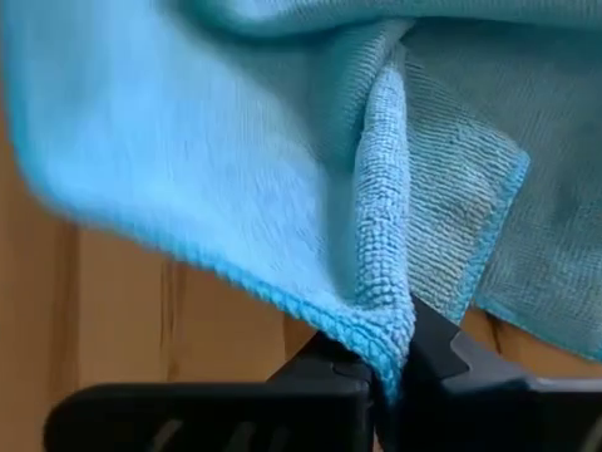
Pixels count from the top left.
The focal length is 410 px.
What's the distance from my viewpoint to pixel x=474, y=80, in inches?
5.9 inches
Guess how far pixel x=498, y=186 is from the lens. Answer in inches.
5.5 inches
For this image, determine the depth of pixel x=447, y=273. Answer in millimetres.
133 millimetres
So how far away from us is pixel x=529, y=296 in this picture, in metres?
0.136 metres
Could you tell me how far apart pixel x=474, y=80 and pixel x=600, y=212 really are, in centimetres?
6.6 centimetres
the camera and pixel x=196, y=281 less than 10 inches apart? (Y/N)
Y
